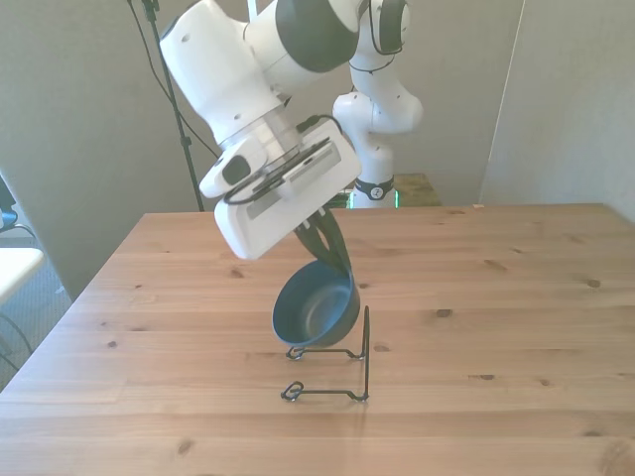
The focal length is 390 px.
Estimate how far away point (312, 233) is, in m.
0.48
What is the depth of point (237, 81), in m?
0.39
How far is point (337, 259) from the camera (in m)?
0.49
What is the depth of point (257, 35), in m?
0.43
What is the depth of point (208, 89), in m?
0.39
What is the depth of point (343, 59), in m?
0.43
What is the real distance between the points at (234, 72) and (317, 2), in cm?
10.7
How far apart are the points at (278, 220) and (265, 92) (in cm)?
13.9
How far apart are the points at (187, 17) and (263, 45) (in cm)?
8.3
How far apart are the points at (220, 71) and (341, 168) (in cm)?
18.0
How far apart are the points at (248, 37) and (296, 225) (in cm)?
22.0
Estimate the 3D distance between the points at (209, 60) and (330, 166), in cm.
17.8
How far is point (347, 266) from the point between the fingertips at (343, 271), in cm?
1.3
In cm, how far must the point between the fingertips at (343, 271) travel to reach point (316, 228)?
7.5
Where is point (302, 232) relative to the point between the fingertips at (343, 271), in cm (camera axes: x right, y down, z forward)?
-5.3, -5.0, -4.4
